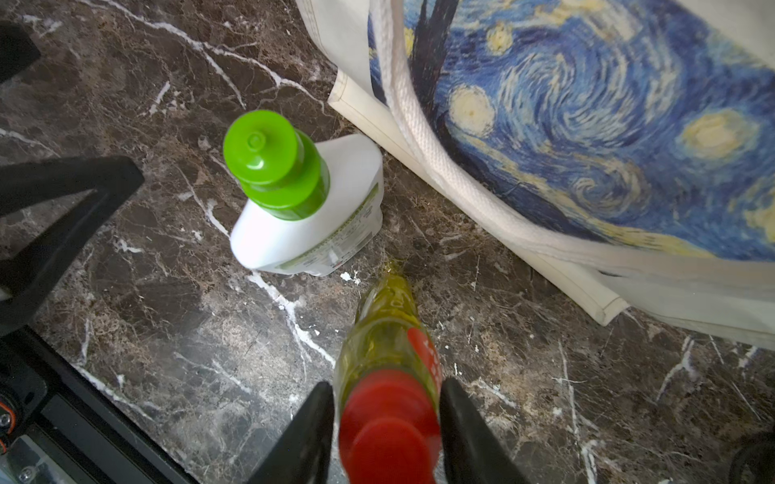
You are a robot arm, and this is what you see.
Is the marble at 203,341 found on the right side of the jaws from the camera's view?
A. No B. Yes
A.

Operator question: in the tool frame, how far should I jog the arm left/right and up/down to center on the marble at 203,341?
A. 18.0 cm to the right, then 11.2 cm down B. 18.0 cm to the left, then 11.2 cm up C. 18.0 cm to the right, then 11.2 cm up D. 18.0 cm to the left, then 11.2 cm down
D.

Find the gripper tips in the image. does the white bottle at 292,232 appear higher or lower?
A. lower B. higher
B.

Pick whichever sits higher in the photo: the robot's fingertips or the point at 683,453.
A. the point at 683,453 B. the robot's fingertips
B.

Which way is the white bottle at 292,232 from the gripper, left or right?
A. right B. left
B.

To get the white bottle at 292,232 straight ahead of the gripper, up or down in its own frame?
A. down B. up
B.

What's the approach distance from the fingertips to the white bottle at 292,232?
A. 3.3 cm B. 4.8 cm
B.

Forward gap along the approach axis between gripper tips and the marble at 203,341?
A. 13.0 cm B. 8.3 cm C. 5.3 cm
A.

